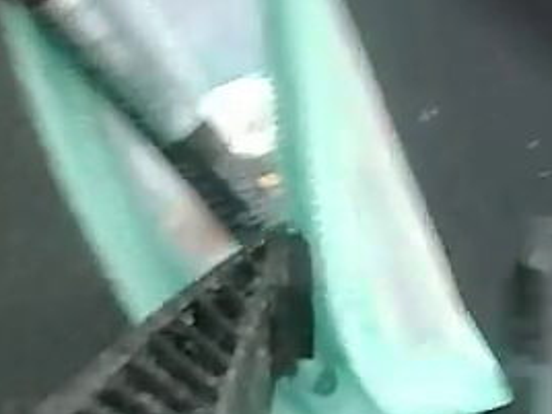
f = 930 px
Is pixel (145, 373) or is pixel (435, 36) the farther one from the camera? pixel (435, 36)
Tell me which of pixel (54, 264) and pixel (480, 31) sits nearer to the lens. pixel (54, 264)
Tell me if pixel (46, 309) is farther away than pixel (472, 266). nope
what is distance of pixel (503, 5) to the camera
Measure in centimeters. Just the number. 42.9
